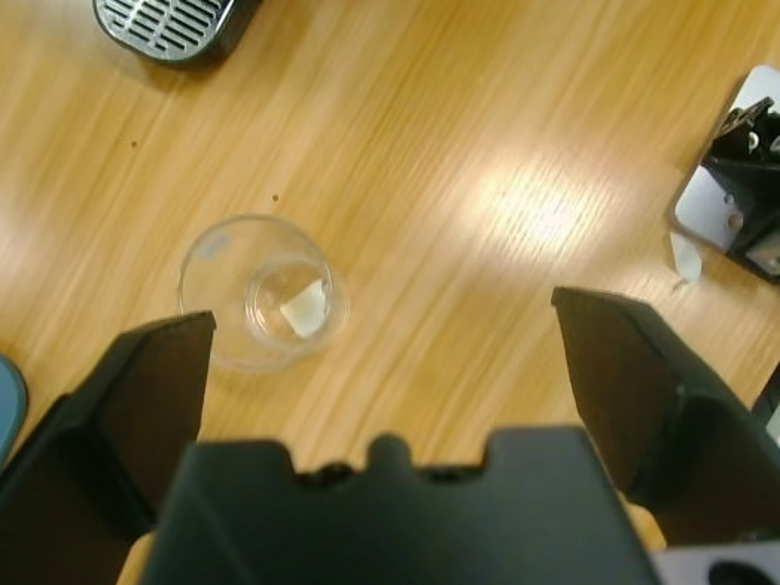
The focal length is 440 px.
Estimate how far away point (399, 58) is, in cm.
27.4
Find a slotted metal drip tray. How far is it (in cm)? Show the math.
Position in the image: (161, 3)
Opposite edges: (96, 7), (231, 7)
Apparent size = 231 − 96 = 135 px
True size ≈ 8.2 cm
Depth = focal length × true size / apparent size = 440 × 8.2 / 135 = 26.7 cm
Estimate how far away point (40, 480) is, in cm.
6.6
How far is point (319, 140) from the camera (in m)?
0.278
